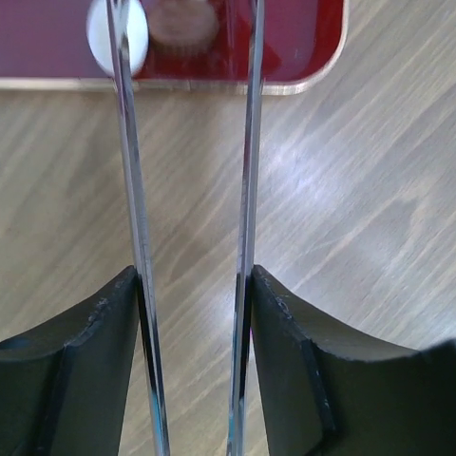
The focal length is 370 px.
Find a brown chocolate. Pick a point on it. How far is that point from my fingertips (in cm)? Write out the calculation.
Where the fingertips would meet: pixel (192, 272), depth ~ 14.9 cm
Brown chocolate: pixel (182, 26), depth ~ 17.8 cm
Forward = object depth - fingertip depth = 17.8 - 14.9 = 2.9 cm
Right of the fingertips ~ -0.5 cm
Down from the fingertips ~ -11.5 cm
Distance = sqrt(forward**2 + right**2 + down**2) = sqrt(2.9**2 + (-0.5)**2 + (-11.5)**2) = 11.9 cm
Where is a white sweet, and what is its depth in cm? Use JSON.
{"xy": [98, 38], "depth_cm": 17.2}
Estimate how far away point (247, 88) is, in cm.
19.3
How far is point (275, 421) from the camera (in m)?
0.102
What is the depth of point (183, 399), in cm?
21.6
